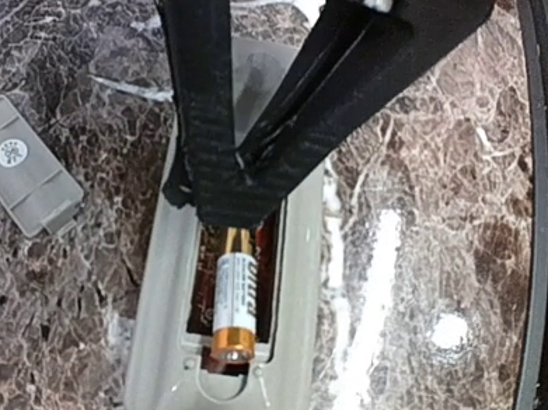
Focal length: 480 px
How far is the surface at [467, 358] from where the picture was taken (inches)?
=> About 5.9 in
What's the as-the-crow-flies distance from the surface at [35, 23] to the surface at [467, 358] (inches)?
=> About 8.2 in
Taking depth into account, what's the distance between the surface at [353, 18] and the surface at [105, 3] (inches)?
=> About 4.9 in
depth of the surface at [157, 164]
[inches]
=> About 6.2 in
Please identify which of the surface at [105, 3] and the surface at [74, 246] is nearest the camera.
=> The surface at [74, 246]
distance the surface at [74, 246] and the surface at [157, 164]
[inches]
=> About 1.5 in
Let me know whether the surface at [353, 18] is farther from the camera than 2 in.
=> Yes
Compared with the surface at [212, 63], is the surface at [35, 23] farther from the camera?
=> Yes
